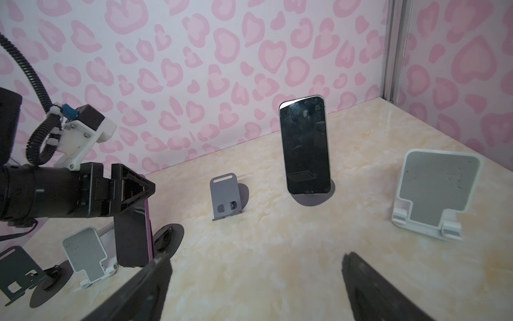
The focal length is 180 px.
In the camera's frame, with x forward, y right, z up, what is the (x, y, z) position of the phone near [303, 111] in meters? (0.281, 0.076, 0.072)
